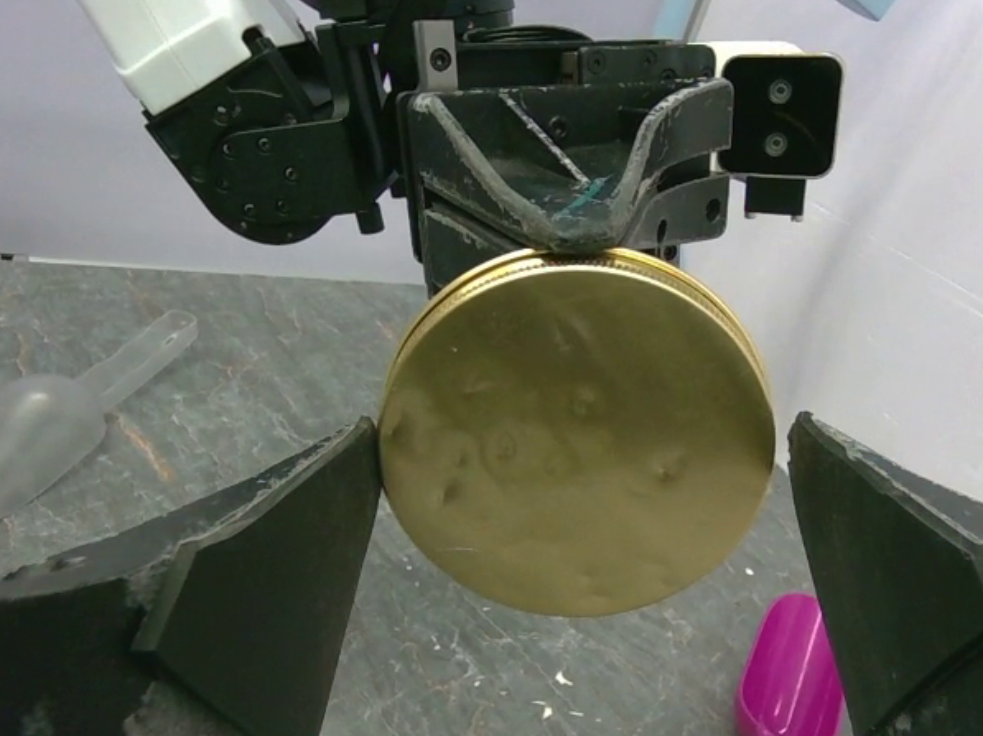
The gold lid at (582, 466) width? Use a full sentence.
To fit around the gold lid at (582, 466), the fingers should spread 7.7 centimetres.
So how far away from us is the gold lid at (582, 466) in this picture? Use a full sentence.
The photo places the gold lid at (582, 466) at a depth of 14.0 centimetres.
